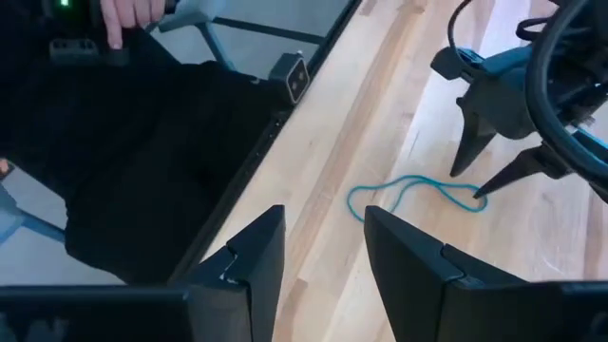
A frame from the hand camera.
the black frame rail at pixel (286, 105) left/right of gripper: Left
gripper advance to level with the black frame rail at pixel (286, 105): 29 centimeters
